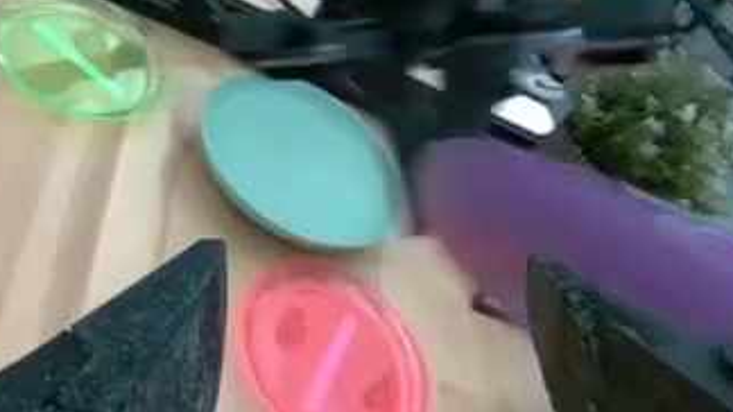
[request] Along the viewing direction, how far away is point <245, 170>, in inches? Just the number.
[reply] 23.8
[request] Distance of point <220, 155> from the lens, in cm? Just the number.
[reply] 59.0
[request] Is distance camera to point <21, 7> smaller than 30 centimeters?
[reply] No.
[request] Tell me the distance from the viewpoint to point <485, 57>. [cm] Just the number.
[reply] 29.3
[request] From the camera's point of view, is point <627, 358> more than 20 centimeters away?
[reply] No.
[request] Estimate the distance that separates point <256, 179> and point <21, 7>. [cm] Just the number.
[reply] 24.8
